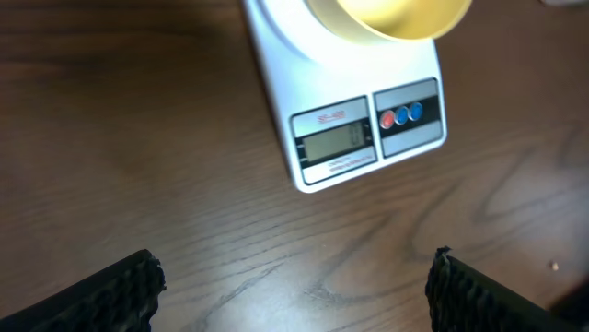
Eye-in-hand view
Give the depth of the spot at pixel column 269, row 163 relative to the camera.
23.4 centimetres
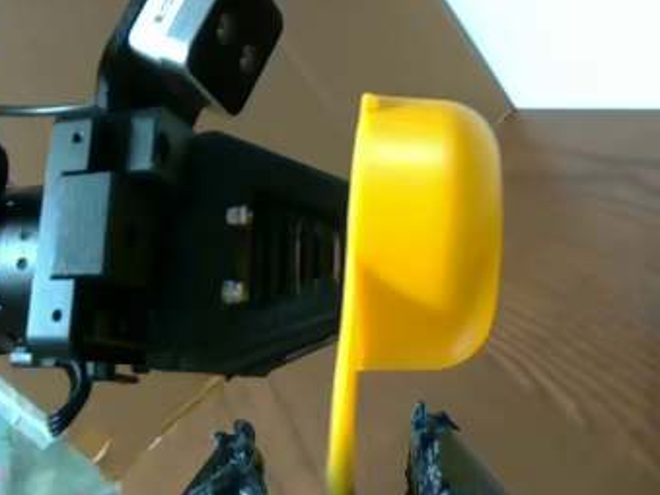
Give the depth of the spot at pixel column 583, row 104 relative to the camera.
82.0 centimetres
